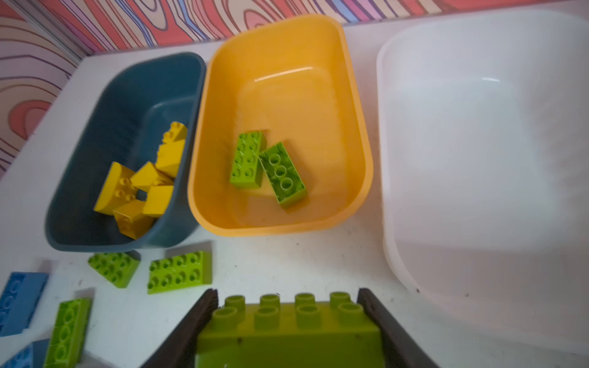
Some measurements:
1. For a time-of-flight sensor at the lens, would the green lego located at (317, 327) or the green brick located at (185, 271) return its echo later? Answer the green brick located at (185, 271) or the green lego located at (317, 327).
The green brick
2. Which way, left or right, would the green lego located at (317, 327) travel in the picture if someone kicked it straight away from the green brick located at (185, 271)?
Right
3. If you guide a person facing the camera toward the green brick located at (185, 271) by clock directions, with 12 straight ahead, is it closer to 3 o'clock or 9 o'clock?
3 o'clock
